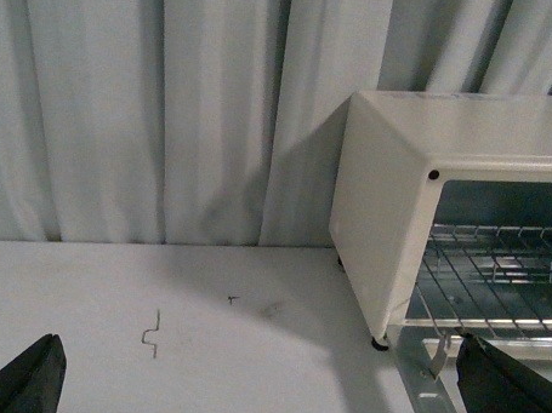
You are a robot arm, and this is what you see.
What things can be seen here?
A toaster oven, a curtain, a white surface and two black gripper fingers.

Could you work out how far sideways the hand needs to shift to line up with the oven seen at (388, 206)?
145 mm to the right.

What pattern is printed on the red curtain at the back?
The curtain isn't red; it's plain pale grey or white.

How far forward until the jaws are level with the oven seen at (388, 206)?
288 mm.

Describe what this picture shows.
A white toaster oven with a wire rack inside stands at the right of a white surface in front of a pale curtain, with black gripper fingers at the lower corners.

